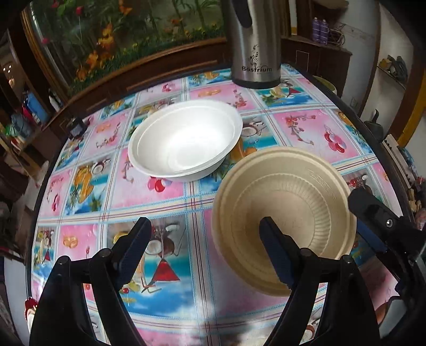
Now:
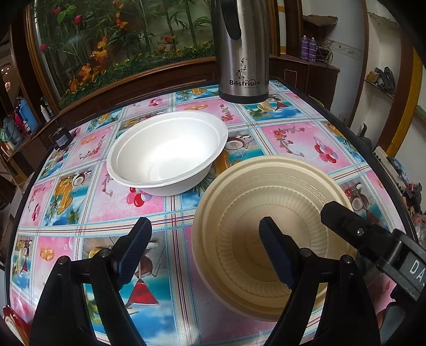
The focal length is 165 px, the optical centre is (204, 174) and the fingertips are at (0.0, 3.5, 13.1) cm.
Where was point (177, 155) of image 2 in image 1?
[193, 142]
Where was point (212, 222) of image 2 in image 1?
[230, 207]
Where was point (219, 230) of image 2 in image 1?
[235, 214]
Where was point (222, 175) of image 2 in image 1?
[237, 165]
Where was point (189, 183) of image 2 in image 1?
[207, 171]
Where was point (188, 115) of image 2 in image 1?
[203, 103]
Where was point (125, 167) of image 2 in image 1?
[144, 155]
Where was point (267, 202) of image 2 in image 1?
[278, 188]
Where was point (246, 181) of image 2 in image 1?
[259, 170]
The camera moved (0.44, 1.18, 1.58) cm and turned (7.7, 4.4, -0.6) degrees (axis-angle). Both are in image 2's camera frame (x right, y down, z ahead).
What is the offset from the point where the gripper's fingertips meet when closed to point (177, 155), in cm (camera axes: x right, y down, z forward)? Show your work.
Match in image 1: (193, 142)
Lens distortion: small
Corrected for the turn = (193, 142) rotated by (-7.7, -4.4, 0.6) degrees = (181, 164)
Disparity in y = 164 - 155 = 9 px, too small to triangulate
Estimated depth ≈ 24.0 cm
Right of the camera = (x - centre x) · depth / focal length = (177 - 204) · 24.0 / 165 = -3.9 cm
Down from the camera = (y - centre y) · depth / focal length = (155 - 174) · 24.0 / 165 = -2.8 cm
Offset = (right, down, depth) - fingertips = (-3.9, -2.8, 24.0) - (0.0, 3.5, 13.1) = (-3.9, -6.3, 10.9) cm
Between the fingers? no
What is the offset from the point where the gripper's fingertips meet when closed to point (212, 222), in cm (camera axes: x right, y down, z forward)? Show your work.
Match in image 1: (230, 207)
Lens distortion: small
Corrected for the turn = (230, 207) rotated by (-7.7, -4.4, 0.6) degrees = (217, 231)
Disparity in y = 231 - 222 = 9 px, too small to triangulate
Estimated depth ≈ 13.3 cm
Right of the camera = (x - centre x) · depth / focal length = (212 - 204) · 13.3 / 165 = 0.6 cm
Down from the camera = (y - centre y) · depth / focal length = (222 - 174) · 13.3 / 165 = 3.9 cm
Offset = (right, down, depth) - fingertips = (0.6, 3.9, 13.3) - (0.0, 3.5, 13.1) = (0.6, 0.4, 0.2) cm
Between the fingers? yes
